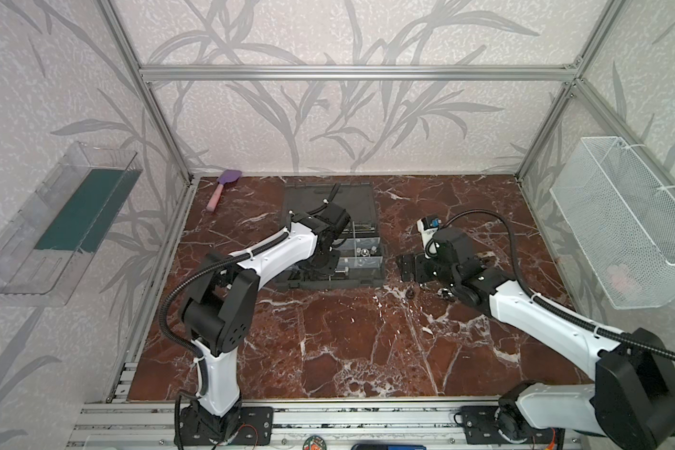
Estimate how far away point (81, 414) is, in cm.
77.6
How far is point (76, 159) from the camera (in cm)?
77.5
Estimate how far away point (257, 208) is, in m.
1.153
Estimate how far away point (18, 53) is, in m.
0.629
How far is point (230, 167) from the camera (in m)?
1.265
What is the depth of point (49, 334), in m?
0.698
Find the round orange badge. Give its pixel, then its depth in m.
(315, 447), 0.722 m
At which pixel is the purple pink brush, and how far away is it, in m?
(230, 175), 1.255 m
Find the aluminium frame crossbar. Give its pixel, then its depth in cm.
(510, 73), 96.4 cm
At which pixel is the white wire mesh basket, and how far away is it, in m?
(652, 261), 0.621 m
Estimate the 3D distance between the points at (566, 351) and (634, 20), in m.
0.792
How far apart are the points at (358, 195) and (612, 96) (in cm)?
72.8
